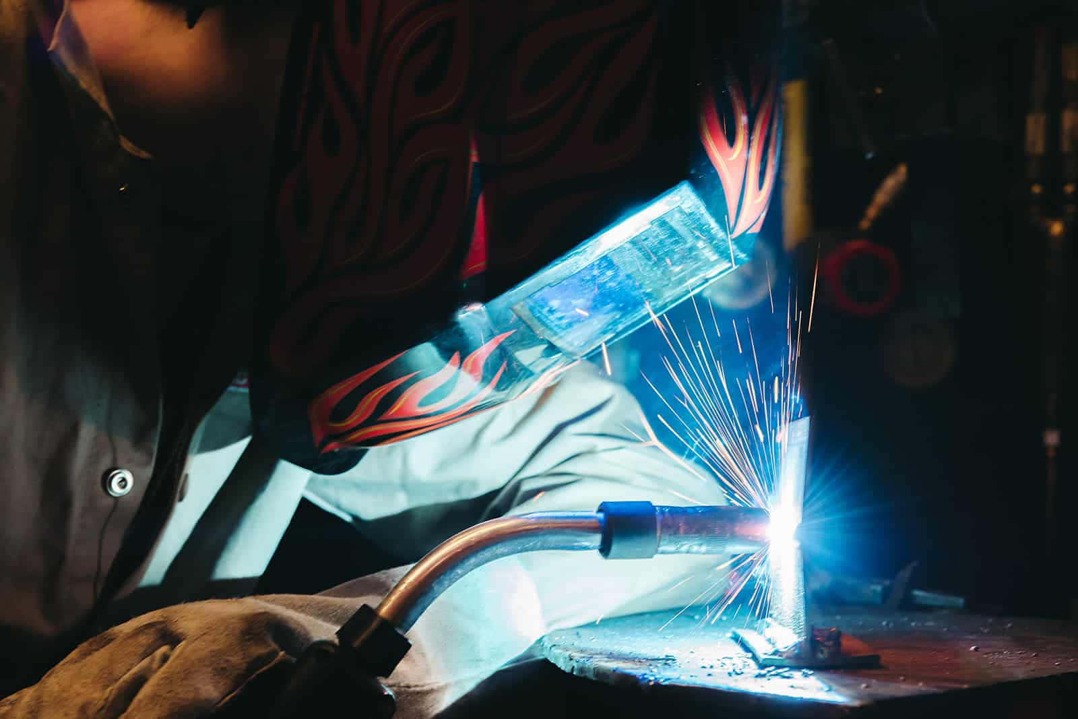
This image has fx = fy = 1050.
Can you measure the red rubber ring at pixel (851, 255) to the spot at pixel (384, 39)? No need to be exact.
Answer:
around 18 inches
Tell me how far into the scene the spot at pixel (304, 391) sits, measured from the camera. No need to be exact.
Answer:
around 15 inches
Compare the depth of the red rubber ring and the spot at pixel (384, 39); which is closer to the camera?
Answer:
the spot at pixel (384, 39)
Tell me the distance from the camera to the spot at pixel (1076, 0). No need to be exact.
Answer:
around 27 inches
Report the depth value at the spot at pixel (426, 145). No need to be exact.
Answer:
around 14 inches
